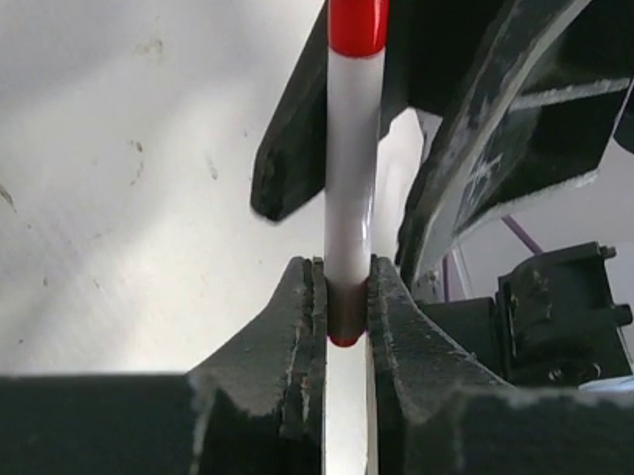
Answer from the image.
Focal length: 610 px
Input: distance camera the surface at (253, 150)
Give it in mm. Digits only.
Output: 263
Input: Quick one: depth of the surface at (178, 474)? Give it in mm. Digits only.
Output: 37
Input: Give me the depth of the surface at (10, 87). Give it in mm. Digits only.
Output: 148
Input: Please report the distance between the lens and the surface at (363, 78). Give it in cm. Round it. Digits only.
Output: 10
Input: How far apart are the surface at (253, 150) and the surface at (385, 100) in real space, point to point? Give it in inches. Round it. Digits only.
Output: 5
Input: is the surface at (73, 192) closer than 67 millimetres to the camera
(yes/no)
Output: no
